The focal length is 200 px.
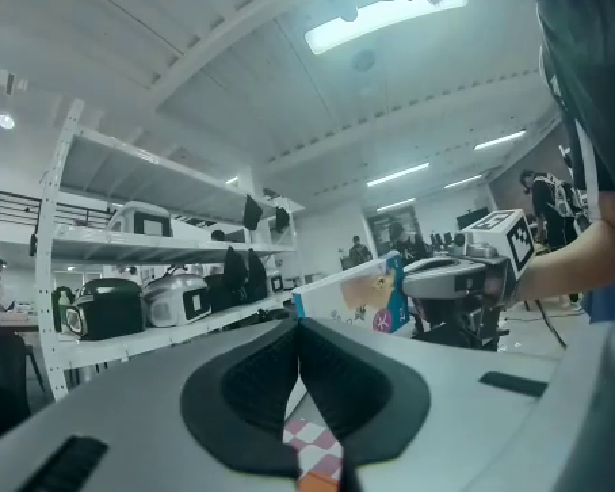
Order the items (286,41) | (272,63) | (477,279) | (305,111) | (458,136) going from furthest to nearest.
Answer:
(458,136) → (305,111) → (272,63) → (286,41) → (477,279)

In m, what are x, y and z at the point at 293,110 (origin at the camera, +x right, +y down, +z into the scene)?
(-0.145, -1.552, 2.033)

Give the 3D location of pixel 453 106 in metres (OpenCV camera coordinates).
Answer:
(2.056, -1.846, 2.116)

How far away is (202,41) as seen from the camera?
93.1 centimetres

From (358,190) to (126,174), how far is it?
4.462 m

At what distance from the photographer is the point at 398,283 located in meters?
0.234

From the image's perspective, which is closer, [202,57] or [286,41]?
[202,57]

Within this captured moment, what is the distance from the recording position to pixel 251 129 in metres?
2.183

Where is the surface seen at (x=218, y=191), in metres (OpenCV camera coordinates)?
(-0.628, -0.378, 1.326)

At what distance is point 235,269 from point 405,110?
9.408ft

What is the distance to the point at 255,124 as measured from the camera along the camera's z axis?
6.911ft

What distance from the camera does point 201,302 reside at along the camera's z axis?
3.465ft

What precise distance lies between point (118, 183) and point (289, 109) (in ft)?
6.171

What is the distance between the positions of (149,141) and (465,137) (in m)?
5.367

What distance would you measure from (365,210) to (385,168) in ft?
4.227

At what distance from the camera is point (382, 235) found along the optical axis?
5.315 m

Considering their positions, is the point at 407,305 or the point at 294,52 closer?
the point at 407,305

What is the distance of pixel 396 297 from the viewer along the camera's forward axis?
0.756 ft

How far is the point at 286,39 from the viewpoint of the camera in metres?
1.157

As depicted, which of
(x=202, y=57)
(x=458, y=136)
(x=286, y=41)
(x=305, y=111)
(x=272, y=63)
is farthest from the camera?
(x=458, y=136)

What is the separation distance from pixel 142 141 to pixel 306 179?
9.410 feet

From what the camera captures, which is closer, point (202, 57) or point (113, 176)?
point (113, 176)

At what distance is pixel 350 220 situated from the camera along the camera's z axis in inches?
197.72
